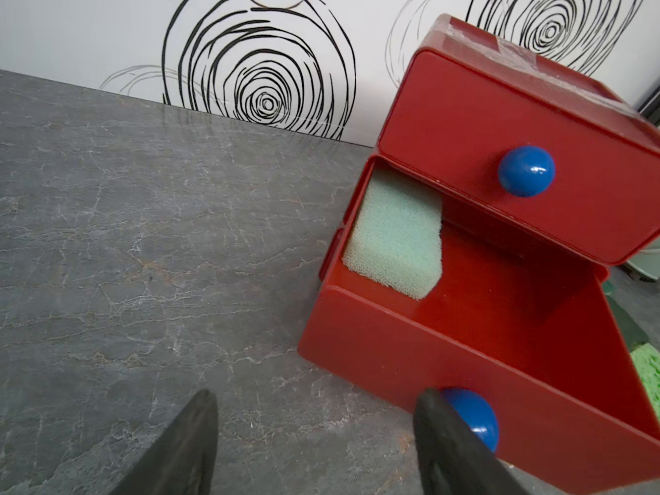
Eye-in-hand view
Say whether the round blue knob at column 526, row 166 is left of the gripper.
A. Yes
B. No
B
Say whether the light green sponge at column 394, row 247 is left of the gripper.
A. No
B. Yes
A
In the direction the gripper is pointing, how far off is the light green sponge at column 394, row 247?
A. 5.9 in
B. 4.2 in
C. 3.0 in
A
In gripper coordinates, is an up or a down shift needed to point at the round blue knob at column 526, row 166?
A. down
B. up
B
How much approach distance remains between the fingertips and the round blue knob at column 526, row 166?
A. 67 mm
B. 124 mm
B
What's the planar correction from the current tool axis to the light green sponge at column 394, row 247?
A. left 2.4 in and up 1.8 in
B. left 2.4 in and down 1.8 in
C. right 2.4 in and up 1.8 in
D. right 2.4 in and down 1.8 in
D
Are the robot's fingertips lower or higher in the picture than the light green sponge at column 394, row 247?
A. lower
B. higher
A
